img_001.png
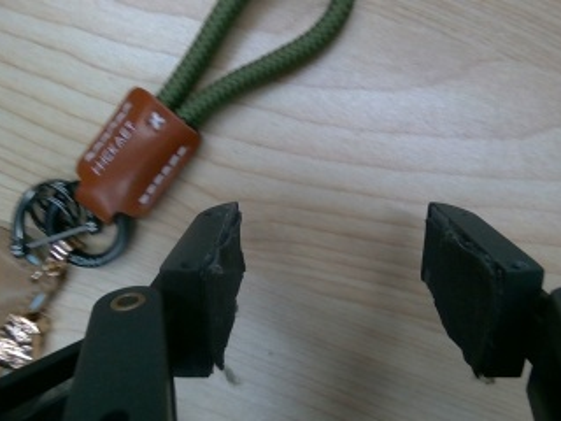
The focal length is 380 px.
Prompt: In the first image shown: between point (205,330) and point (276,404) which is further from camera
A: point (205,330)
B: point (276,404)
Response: B

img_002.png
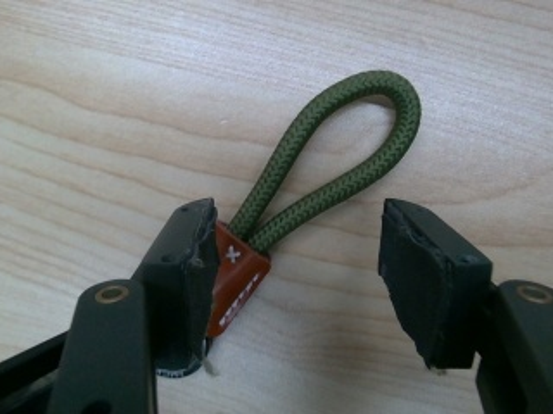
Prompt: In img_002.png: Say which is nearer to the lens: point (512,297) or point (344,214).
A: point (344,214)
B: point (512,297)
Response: B

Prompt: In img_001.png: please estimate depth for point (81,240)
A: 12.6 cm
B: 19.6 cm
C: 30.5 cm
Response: A

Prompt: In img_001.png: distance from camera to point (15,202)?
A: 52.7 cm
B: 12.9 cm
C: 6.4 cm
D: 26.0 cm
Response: B

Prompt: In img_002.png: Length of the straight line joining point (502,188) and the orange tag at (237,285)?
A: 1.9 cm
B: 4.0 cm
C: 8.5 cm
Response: C

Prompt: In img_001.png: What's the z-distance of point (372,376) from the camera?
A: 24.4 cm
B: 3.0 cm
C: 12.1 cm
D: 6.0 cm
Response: C

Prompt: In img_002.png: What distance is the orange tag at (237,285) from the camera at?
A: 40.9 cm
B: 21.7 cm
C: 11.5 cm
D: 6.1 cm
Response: C

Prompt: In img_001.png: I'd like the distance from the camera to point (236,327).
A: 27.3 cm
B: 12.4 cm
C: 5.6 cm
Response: B

